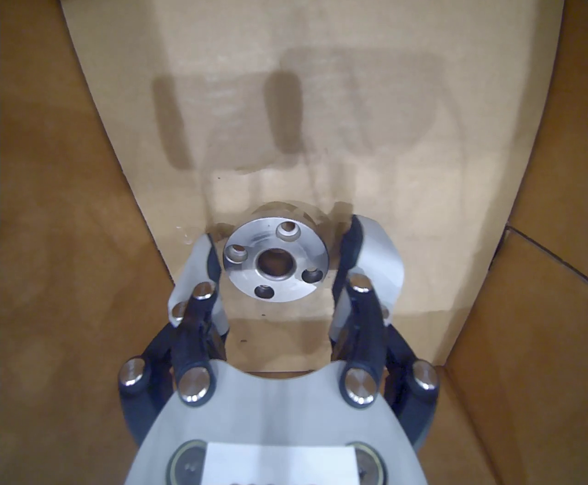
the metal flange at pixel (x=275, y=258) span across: 52 millimetres
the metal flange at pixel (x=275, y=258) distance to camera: 120 millimetres
